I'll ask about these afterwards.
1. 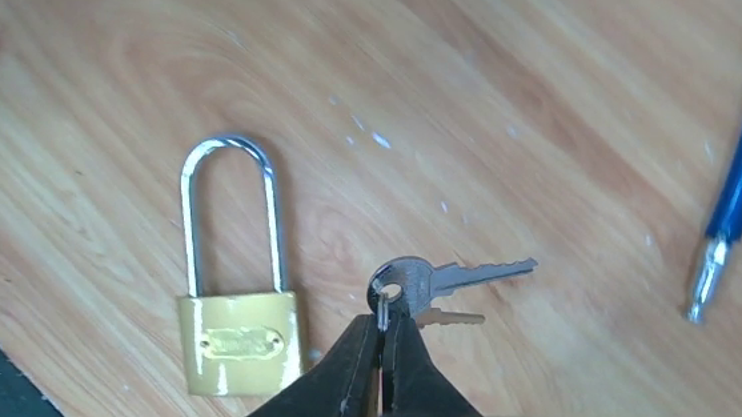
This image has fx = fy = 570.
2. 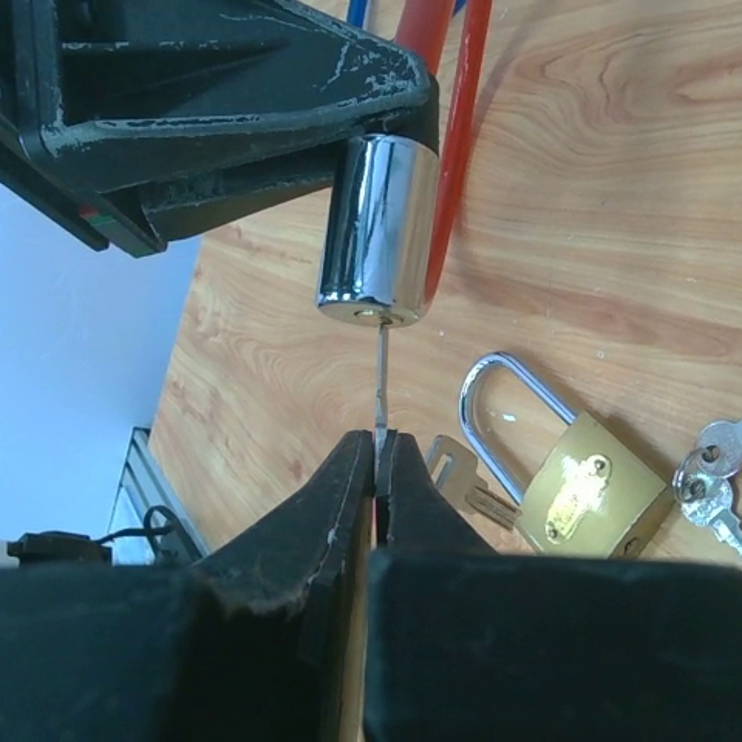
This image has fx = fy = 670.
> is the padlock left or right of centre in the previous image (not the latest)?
Left
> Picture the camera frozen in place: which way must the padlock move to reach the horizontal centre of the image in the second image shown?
Left
